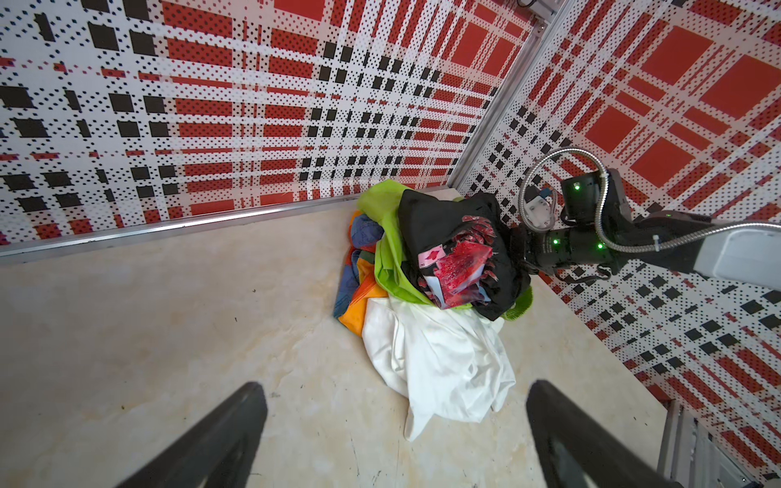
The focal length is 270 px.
What's the sideways direction that gets the gripper in line with the black garment located at (429, 217)?
Answer: Right
Would you say my fingertips are to the left of the cloth located at (437, 354)? Reply YES or NO.
Answer: YES
The lime-green fabric located at (391, 251) remains still. In the picture, must the cloth located at (437, 354) travel down or up to get to it?
Answer: Up
Considering only the image's vertical axis, to reach the cloth located at (437, 354), which way does the black garment located at (429, 217) need to move?
Answer: Down
